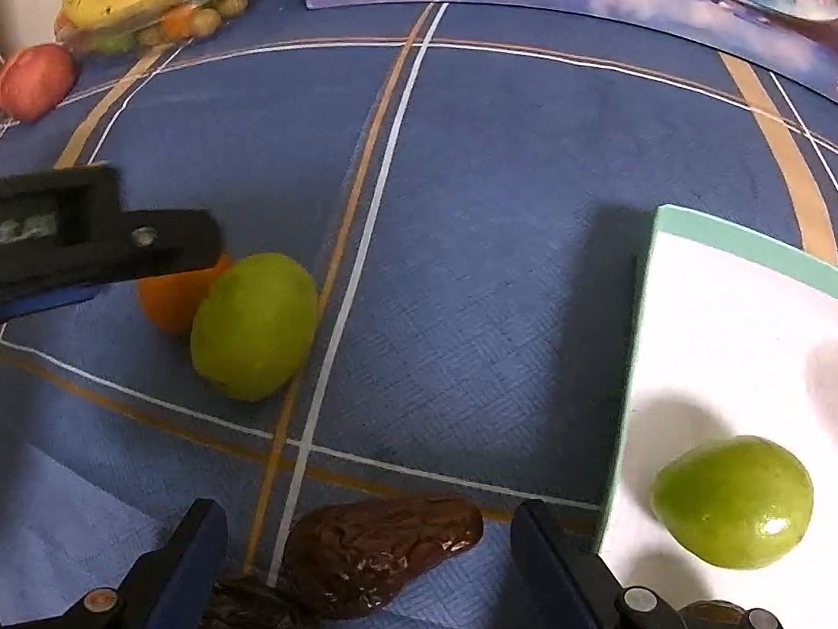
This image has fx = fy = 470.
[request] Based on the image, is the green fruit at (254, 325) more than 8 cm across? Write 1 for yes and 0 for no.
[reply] 0
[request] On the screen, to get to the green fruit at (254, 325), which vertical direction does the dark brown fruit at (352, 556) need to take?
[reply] up
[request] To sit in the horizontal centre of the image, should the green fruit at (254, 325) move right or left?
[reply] right
